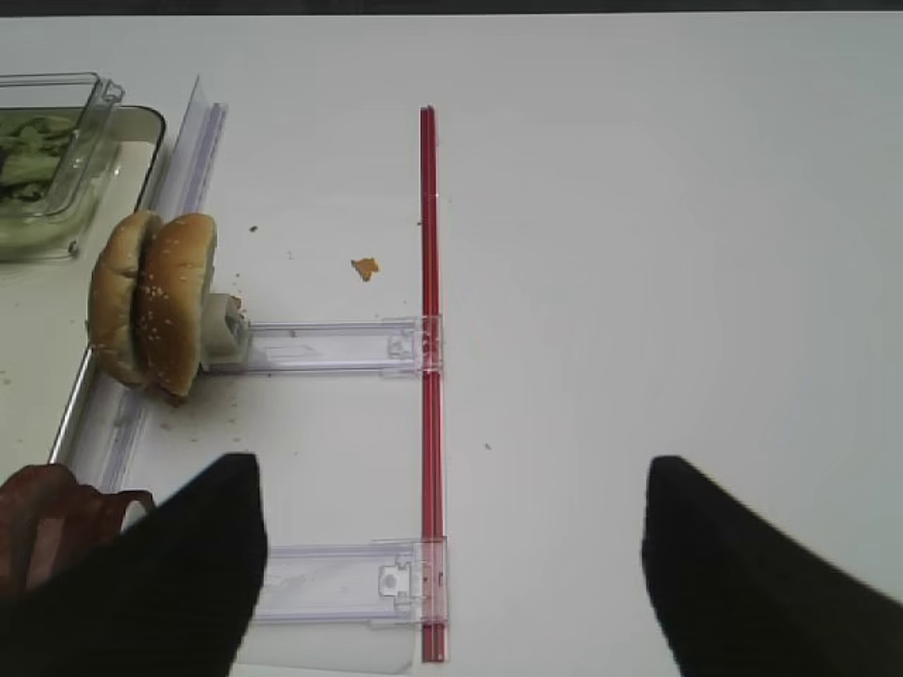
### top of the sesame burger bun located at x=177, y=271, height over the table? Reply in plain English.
Its top is 0.098m up.

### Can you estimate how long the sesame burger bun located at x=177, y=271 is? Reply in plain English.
I'd put the sesame burger bun located at x=177, y=271 at 0.086m.

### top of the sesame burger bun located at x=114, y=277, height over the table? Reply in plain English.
Its top is 0.097m up.

